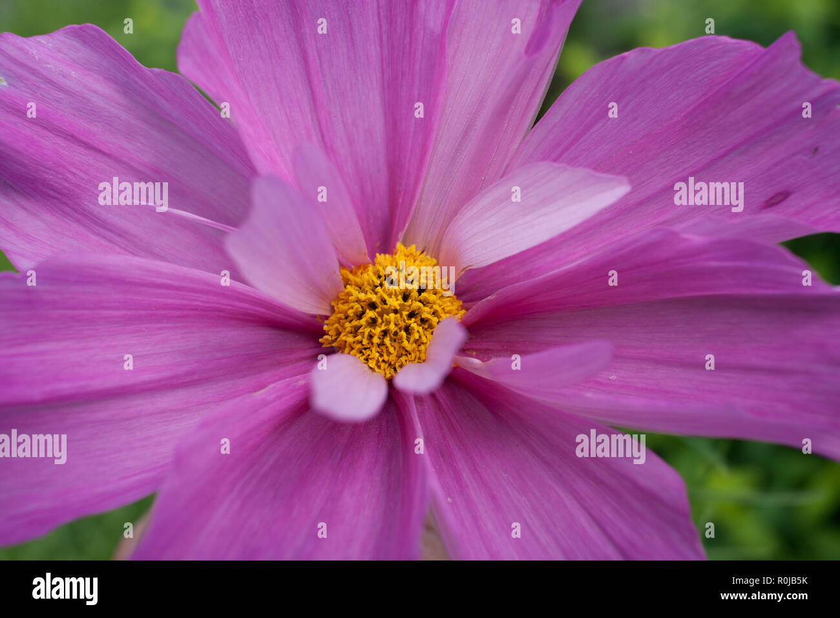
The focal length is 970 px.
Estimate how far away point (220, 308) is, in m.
0.101
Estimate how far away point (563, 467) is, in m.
0.099
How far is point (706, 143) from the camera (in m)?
0.102
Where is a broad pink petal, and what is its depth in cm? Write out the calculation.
Position in the image: (293, 487)
Edge pixels: (159, 497), (426, 474)
Size in pixels = sqrt((426 - 159)^2 + (497 - 474)^2) = 268 px
Real size: about 2.6 cm
Distance from the camera = focal length * real size / size in pixels = 970 * 2.6 / 268 = 9.4 cm
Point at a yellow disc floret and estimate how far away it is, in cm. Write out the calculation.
Position in the image: (391, 309)
Edge pixels: (338, 350), (444, 267)
Size in pixels = sqrt((444 - 338)^2 + (350 - 267)^2) = 135 px
Real size: about 1.4 cm
Distance from the camera = focal length * real size / size in pixels = 970 * 1.4 / 135 = 10.1 cm
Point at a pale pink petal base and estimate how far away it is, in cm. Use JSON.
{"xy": [347, 388], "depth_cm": 9.2}
